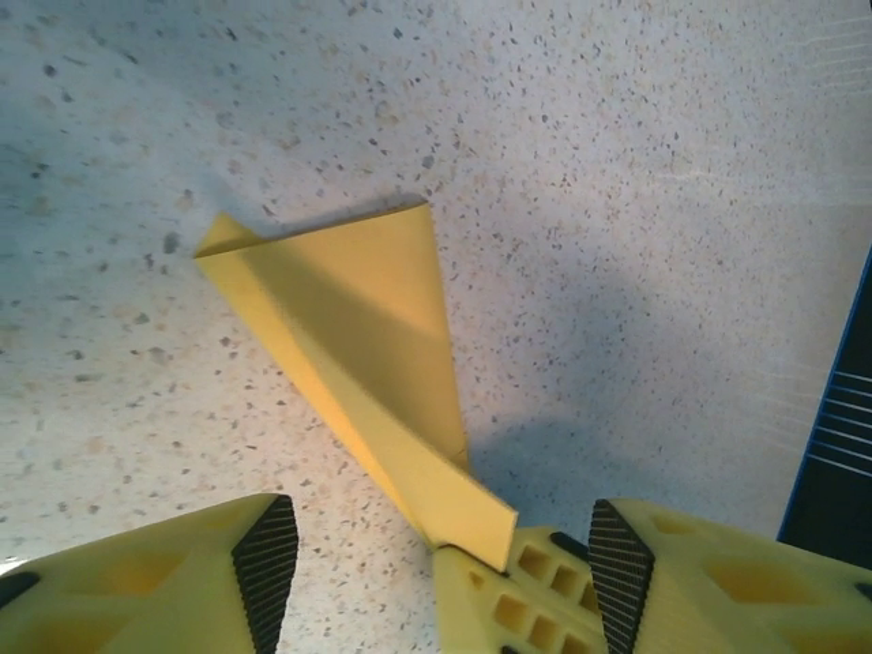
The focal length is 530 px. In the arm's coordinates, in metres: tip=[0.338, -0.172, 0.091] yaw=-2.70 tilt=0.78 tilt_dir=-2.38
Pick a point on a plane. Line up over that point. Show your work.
Plane: pixel (359, 341)
Where the gripper would land: (250, 393)
Offset right in the image ≈ 0.036 m
Offset up in the image ≈ 0.008 m
Image right, in the arm's axes = (cos(yaw), sin(yaw)) = (cos(-2.70), sin(-2.70)) = (-0.904, -0.427)
Image up, in the arm's axes = (-sin(yaw), cos(yaw)) = (0.427, -0.904)
Move = offset right · image right + offset up · image up = 0.036 · (-0.904, -0.427) + 0.008 · (0.427, -0.904) = (-0.029, -0.023) m
New position = tip + move = (0.338, -0.172) + (-0.029, -0.023) = (0.309, -0.195) m
Length of the move = √((-0.029)² + (-0.023)²) = 0.037 m
Lined up before moving (within 0.02 m)? 0.037 ≥ 0.02, so no
